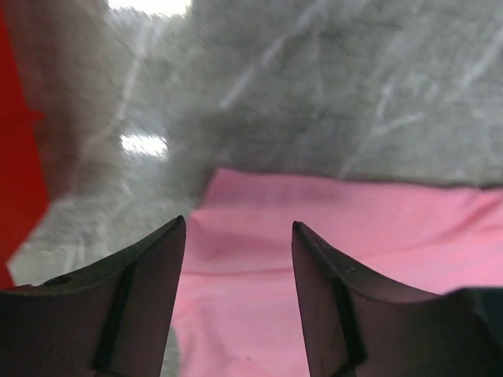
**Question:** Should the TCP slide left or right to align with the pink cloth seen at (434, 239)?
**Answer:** right

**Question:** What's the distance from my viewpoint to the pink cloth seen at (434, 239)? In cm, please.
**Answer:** around 20.4 centimetres

